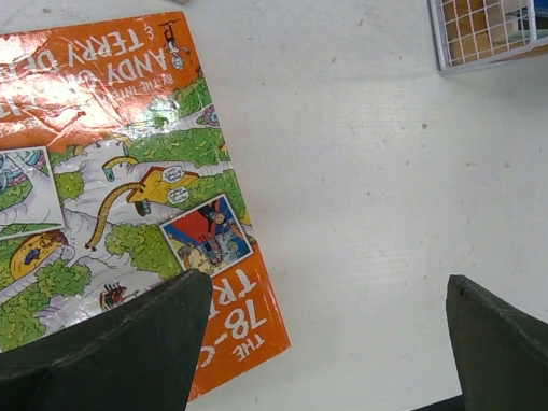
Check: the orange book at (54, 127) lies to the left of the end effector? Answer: yes
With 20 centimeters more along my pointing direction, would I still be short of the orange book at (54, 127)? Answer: no
